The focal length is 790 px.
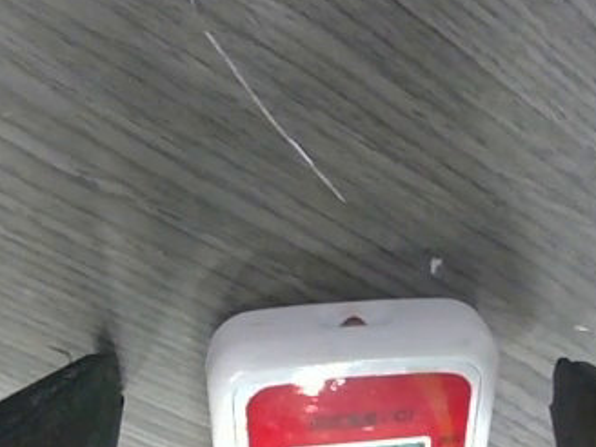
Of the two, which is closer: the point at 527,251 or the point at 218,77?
the point at 218,77

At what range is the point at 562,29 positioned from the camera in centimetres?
13.1

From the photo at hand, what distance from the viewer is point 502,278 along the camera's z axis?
0.495 ft

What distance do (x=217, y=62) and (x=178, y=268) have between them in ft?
0.125

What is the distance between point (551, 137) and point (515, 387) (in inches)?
2.22

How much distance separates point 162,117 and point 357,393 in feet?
0.191

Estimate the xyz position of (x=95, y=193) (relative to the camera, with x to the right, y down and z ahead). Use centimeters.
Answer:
(-3.4, -0.5, 13.6)

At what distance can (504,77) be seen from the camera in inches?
5.24

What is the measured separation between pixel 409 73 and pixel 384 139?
0.012 meters

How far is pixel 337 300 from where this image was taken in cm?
14.9

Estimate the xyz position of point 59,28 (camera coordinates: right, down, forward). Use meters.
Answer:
(-0.036, -0.029, 0.123)

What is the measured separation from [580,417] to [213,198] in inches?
2.86

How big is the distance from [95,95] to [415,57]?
52 millimetres

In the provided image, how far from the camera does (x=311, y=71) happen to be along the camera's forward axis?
5.11 inches

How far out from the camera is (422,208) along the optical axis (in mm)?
143

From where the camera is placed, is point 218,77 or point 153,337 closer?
point 218,77

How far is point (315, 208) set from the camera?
0.141 m

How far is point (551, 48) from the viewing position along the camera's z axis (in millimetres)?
132

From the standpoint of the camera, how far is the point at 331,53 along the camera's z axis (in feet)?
0.422

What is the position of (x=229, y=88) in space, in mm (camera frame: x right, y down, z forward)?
(-11, -22, 130)
